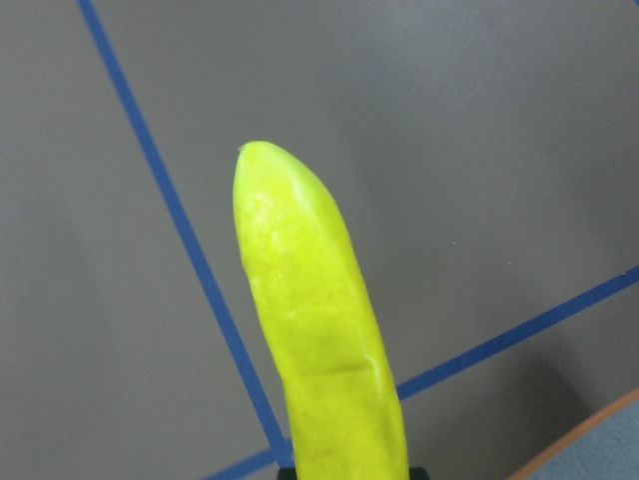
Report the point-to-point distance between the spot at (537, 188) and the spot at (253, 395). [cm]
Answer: Around 24.9 cm.
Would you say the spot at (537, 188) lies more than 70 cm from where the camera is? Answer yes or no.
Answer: No.
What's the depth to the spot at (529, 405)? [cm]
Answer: Around 31.2 cm.
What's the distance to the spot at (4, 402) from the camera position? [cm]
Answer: Around 30.0 cm.
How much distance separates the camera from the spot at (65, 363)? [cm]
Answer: Around 30.5 cm.
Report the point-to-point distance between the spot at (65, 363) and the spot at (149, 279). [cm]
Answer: Around 7.6 cm.
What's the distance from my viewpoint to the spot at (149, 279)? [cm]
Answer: Around 31.6 cm.
